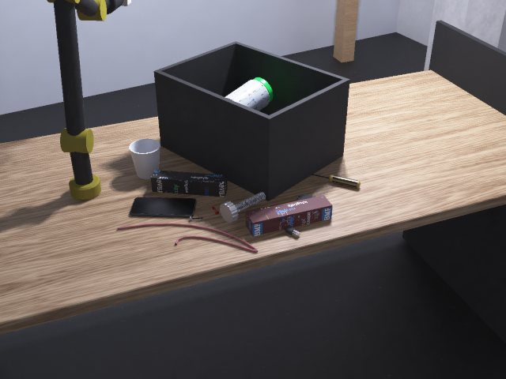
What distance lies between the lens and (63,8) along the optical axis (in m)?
1.35

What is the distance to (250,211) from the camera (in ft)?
4.67

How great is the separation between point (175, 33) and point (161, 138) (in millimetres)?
2279

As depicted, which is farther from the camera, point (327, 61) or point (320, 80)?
point (327, 61)

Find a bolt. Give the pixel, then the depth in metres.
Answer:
[233,210], 1.424 metres

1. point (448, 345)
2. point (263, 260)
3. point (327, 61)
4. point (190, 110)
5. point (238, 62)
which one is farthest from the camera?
point (327, 61)

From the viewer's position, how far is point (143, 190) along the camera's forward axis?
156.3cm

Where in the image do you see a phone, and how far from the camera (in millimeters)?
(164, 207), 1488 millimeters

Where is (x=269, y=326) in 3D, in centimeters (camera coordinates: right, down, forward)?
(5.6, 47.3, 219.1)

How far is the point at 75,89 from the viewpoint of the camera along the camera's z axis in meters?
1.42

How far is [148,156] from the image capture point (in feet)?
5.13

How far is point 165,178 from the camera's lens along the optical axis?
1532mm

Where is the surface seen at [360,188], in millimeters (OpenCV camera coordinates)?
(265, -3, 1570)

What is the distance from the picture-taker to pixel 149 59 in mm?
3853

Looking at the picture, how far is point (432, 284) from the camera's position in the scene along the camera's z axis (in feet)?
7.77

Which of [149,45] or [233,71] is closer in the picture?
[233,71]

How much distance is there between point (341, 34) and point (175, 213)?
2953 millimetres

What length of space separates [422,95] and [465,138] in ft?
0.95

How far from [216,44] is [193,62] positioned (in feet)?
7.85
